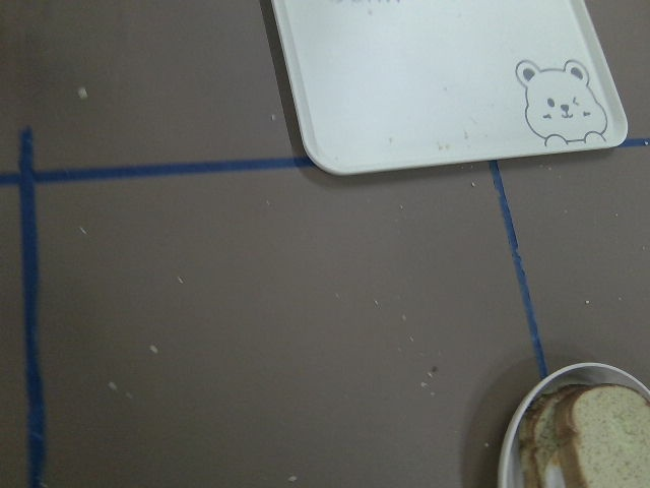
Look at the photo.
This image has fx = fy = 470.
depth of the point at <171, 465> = 29.4 cm
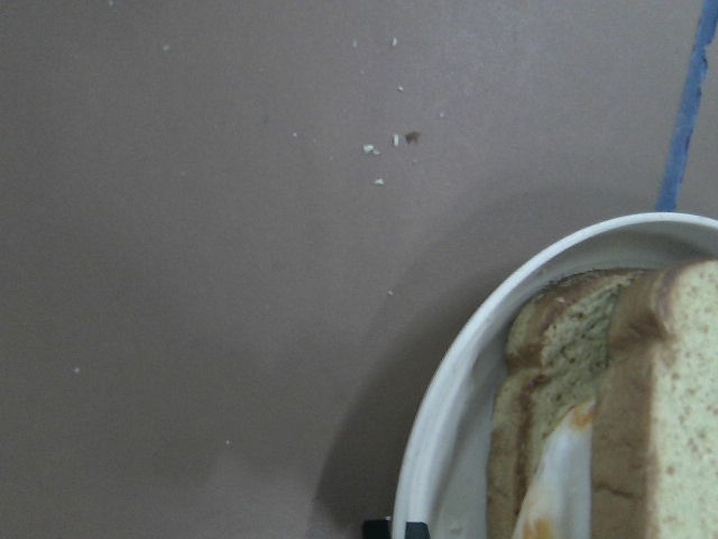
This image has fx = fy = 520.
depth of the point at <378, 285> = 17.6 cm
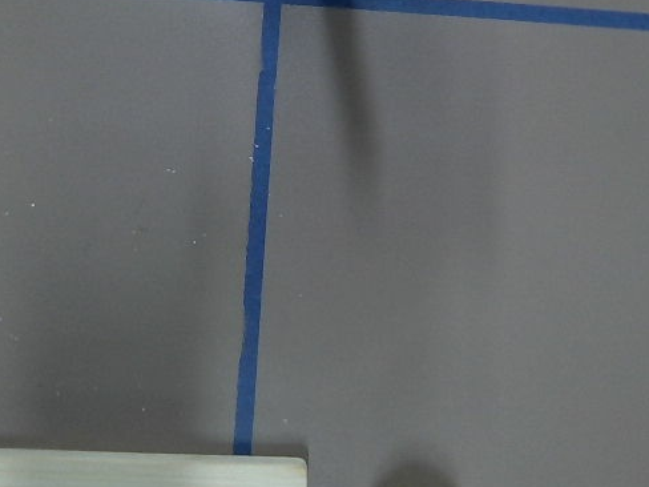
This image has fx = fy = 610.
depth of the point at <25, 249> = 33.8 cm
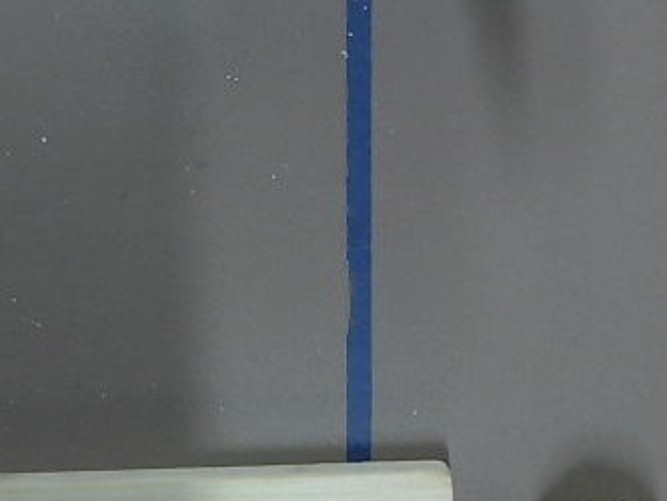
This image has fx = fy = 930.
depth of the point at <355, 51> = 36.4 cm
